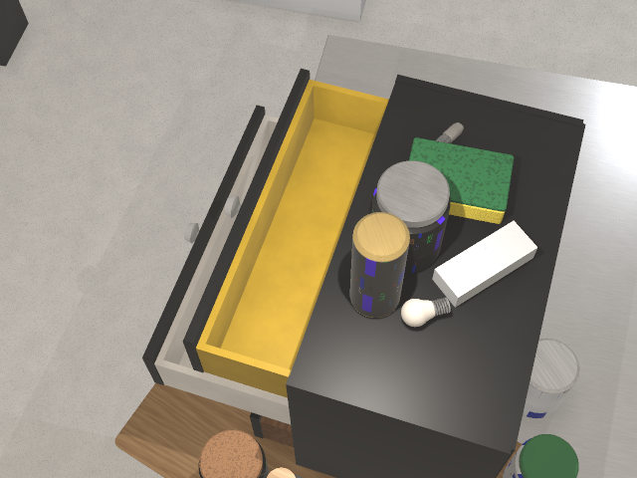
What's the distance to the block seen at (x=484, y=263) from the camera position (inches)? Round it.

36in

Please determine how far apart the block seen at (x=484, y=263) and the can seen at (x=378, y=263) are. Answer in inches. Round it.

6in

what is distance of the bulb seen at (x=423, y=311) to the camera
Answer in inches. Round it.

35in

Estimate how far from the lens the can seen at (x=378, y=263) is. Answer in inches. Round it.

31in

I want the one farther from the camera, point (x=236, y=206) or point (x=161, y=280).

point (x=161, y=280)

